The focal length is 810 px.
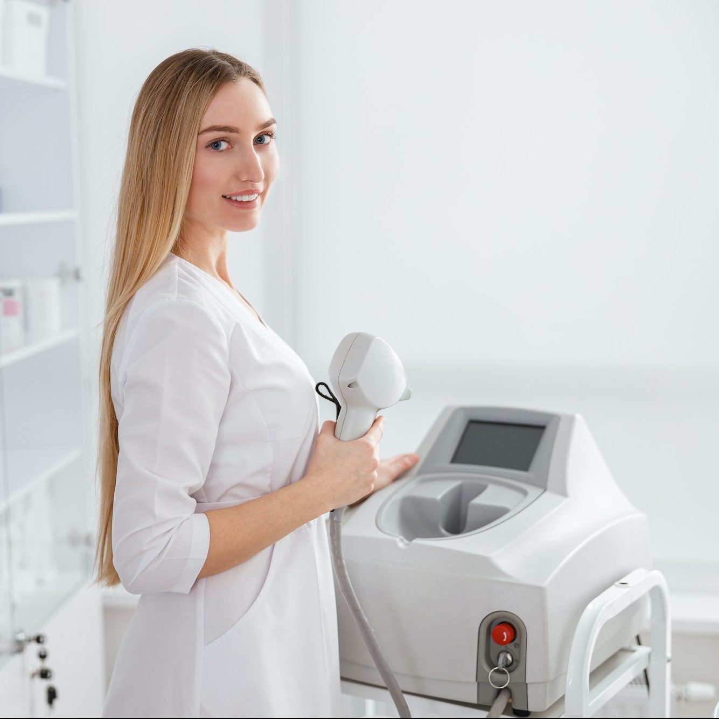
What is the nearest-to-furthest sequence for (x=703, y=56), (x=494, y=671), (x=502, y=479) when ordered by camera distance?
(x=494, y=671) → (x=502, y=479) → (x=703, y=56)

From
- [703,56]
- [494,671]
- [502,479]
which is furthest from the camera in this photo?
[703,56]

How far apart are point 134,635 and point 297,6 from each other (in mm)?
1721

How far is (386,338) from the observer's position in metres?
2.29

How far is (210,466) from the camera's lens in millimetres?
1049

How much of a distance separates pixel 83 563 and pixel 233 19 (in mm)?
1532

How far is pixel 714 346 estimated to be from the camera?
208 centimetres

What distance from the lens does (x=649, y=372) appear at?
2.12 metres

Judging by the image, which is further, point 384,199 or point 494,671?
point 384,199

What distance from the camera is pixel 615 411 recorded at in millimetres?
2166

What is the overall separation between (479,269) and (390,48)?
63cm

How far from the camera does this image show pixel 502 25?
207cm

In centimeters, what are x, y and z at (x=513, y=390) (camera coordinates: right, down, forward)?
(42, 8, 221)

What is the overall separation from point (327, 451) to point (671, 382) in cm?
134

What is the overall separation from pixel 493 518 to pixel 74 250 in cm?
141

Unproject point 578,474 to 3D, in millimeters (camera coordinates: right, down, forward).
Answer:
(359, 188, 1335)

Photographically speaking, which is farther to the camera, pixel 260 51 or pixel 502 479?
pixel 260 51

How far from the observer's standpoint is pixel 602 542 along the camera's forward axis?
1.23 m

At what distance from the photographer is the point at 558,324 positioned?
216 cm

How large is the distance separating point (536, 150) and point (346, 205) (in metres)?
0.52

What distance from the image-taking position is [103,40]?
7.30 ft

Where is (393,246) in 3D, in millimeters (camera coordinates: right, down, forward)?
(93, -307, 2223)

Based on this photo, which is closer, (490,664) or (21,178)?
(490,664)
